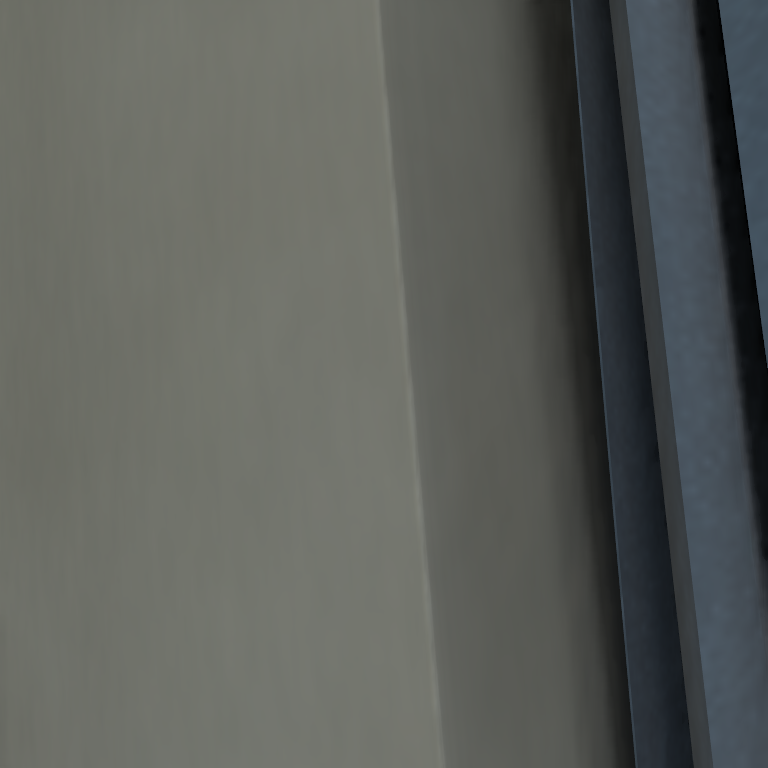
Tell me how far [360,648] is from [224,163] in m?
0.240

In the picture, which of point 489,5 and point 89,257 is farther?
point 89,257

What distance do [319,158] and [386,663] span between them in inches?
8.54

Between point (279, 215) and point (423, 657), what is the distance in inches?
8.00

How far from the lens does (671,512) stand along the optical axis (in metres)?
0.318

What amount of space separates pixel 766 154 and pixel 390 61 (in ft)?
0.525

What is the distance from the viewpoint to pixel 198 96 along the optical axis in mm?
373

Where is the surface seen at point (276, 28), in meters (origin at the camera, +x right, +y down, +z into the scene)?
(-0.051, -0.168, 0.337)

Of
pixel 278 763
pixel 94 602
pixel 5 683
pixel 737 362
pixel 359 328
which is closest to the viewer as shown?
pixel 359 328

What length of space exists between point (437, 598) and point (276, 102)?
0.772 feet

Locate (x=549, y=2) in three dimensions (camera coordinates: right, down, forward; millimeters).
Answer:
(105, -243, 452)

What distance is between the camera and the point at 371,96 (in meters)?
0.299

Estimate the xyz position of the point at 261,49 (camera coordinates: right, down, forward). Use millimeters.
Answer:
(-59, -161, 343)

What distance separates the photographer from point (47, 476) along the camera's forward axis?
1.515 feet

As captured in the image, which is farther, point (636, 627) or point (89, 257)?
point (89, 257)

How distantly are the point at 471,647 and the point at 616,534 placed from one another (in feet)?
0.440

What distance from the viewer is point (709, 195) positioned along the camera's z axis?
1.072 ft

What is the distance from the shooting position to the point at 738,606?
0.301 m

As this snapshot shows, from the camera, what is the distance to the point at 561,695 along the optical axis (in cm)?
34.8

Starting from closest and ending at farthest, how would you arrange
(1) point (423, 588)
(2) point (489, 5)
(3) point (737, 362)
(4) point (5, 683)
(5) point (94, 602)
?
(1) point (423, 588)
(3) point (737, 362)
(2) point (489, 5)
(5) point (94, 602)
(4) point (5, 683)

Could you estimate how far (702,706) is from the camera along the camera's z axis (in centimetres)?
29.3

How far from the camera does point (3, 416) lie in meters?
0.504

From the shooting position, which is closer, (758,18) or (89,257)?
(758,18)
